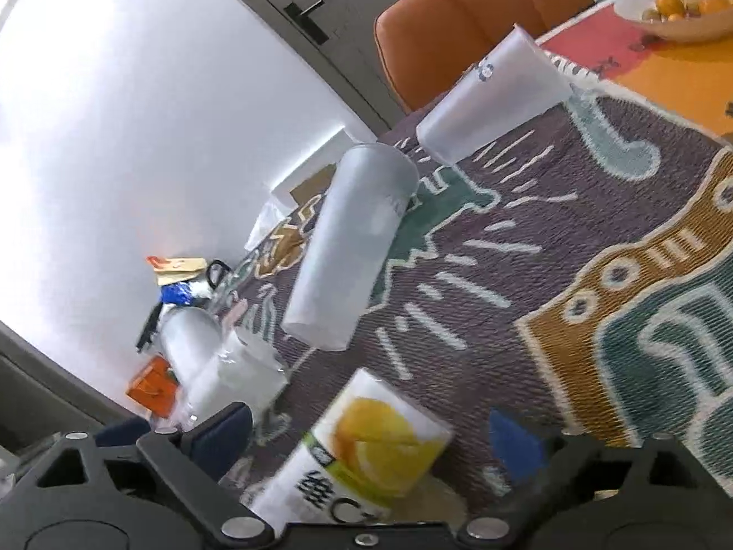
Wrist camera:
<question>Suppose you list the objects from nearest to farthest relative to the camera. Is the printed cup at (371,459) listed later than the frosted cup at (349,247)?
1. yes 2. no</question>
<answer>2.</answer>
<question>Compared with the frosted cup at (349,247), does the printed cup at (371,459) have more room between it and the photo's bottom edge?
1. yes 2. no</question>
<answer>2.</answer>
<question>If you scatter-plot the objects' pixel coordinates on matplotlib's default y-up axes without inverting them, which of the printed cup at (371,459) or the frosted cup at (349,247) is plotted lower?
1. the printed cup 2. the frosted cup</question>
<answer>2.</answer>
